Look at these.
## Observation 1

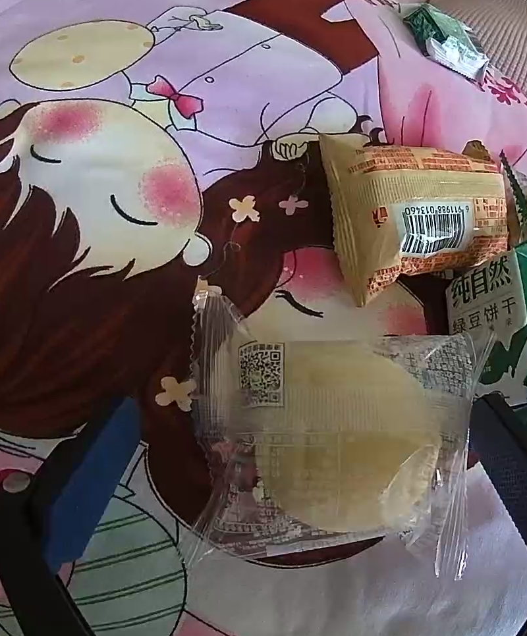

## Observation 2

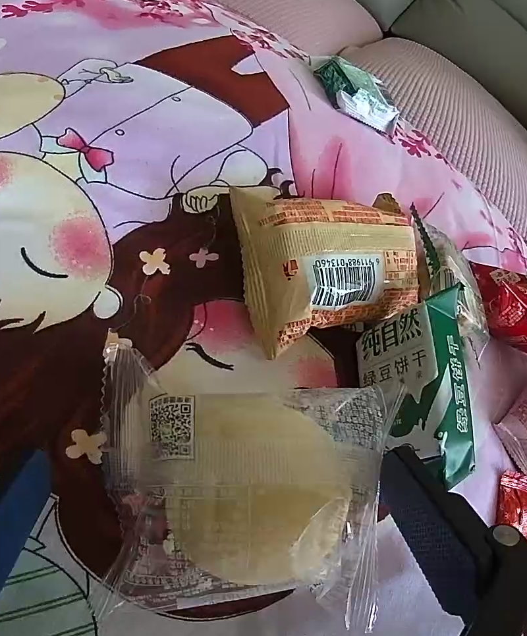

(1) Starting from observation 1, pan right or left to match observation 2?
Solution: right
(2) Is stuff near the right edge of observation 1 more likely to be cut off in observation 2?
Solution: no
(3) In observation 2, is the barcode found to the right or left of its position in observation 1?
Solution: left
